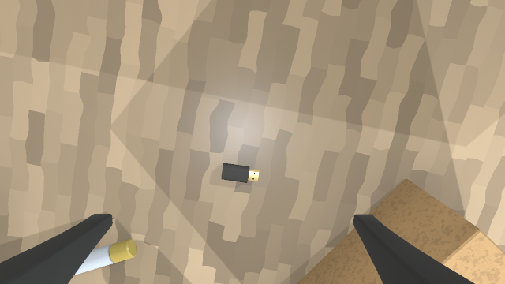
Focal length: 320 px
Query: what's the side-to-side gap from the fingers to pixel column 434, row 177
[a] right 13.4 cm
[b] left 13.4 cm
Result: [a] right 13.4 cm
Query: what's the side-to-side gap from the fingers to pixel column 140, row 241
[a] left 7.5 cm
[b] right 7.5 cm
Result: [a] left 7.5 cm
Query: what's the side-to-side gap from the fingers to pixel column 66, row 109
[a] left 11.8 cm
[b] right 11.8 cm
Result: [a] left 11.8 cm
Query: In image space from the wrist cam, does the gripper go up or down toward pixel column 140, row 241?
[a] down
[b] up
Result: [a] down
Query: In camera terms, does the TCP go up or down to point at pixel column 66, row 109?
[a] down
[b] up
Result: [b] up
